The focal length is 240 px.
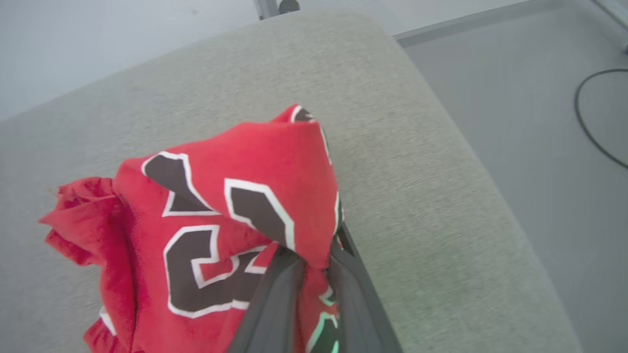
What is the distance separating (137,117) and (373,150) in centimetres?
24.2

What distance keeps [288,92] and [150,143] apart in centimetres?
14.2

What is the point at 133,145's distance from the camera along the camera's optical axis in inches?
9.04

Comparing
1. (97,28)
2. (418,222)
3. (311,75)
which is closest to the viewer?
(418,222)

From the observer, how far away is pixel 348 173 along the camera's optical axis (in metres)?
0.202

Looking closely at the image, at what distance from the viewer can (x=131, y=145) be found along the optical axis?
231 millimetres

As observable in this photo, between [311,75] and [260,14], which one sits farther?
[260,14]

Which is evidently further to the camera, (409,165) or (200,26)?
(200,26)

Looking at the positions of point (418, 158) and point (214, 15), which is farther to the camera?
point (214, 15)

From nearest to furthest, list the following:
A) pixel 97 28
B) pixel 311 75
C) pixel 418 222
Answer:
pixel 418 222
pixel 311 75
pixel 97 28

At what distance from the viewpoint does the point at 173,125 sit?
236mm

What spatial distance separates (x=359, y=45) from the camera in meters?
0.273

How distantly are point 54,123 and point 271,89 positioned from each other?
0.852ft

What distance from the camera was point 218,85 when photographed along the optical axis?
0.847 feet

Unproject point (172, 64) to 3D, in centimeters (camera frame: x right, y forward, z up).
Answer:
(-17.1, 28.9, 13.8)

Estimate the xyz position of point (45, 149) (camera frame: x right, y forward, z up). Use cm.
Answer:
(-28.8, 24.6, 3.0)

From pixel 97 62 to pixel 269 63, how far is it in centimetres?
38.2

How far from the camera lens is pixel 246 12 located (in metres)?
0.436

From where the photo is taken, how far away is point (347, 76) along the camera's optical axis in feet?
0.815

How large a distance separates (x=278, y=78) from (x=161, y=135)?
13.0cm

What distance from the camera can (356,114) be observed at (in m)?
0.226

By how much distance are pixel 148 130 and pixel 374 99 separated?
0.223 m

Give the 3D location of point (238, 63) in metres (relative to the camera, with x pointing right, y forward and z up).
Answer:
(-0.085, 0.273, 0.129)
